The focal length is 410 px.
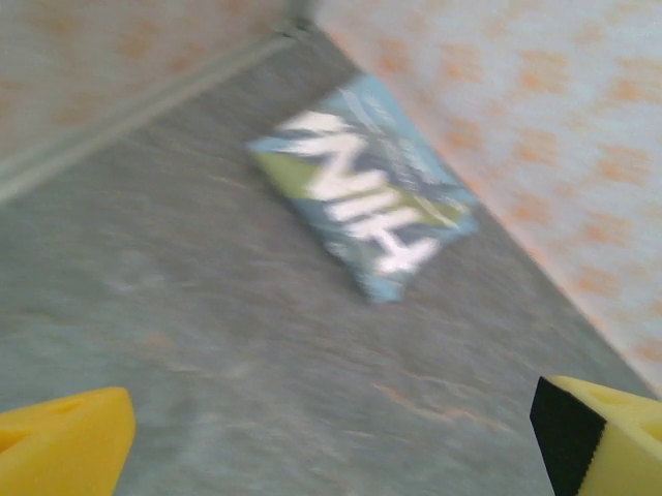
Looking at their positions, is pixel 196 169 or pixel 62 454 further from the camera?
pixel 196 169

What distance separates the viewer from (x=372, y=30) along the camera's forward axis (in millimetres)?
535

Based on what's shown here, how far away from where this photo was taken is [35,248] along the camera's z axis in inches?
13.04

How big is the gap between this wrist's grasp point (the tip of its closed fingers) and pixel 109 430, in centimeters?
4.8

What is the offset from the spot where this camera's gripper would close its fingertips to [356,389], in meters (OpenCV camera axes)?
(0.029, 0.106, 0.315)

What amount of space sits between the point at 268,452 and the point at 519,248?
439 millimetres

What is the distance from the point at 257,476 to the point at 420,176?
0.38 meters

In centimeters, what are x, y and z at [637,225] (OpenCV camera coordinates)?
(37.9, -2.8, 49.0)

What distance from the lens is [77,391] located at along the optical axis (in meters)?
0.31

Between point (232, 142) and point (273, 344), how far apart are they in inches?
8.68

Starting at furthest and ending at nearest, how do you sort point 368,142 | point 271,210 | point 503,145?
1. point 503,145
2. point 368,142
3. point 271,210

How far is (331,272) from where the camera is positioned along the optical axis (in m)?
0.44

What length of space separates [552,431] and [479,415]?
423 mm

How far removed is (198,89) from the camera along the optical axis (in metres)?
0.45

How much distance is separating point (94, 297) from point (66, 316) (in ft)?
0.08

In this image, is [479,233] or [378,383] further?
[479,233]

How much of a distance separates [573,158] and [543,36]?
147mm

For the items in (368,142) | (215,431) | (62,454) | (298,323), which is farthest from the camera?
(368,142)

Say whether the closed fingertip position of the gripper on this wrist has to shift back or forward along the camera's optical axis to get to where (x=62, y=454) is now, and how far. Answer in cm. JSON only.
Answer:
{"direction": "back", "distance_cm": 2.1}

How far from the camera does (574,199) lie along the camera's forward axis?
0.52 metres

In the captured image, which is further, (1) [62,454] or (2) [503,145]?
(2) [503,145]

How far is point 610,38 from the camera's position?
39.7cm

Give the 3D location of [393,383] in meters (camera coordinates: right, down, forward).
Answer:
(0.071, 0.143, 0.429)

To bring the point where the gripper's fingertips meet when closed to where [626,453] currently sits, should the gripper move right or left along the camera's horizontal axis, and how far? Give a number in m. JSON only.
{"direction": "right", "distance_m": 0.048}

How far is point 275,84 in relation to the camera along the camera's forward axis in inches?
19.40

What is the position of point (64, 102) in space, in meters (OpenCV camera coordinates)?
(-0.248, -0.139, 0.382)

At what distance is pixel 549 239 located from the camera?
1.872 ft
